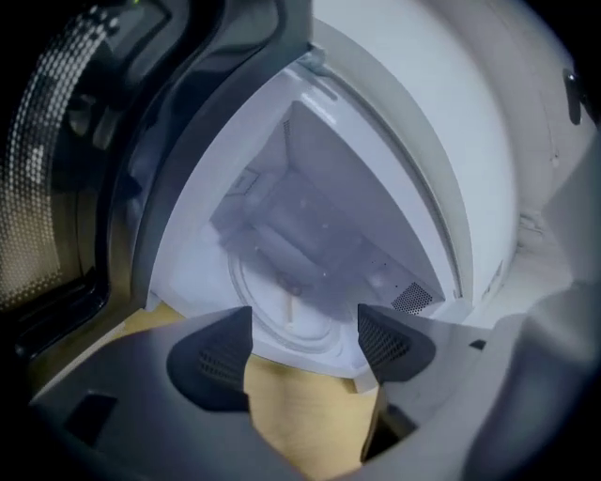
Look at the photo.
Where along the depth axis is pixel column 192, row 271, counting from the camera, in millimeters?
121 mm.

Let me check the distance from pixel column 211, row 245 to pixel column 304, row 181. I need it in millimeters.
241 mm.

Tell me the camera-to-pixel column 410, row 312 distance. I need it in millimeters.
175 mm.

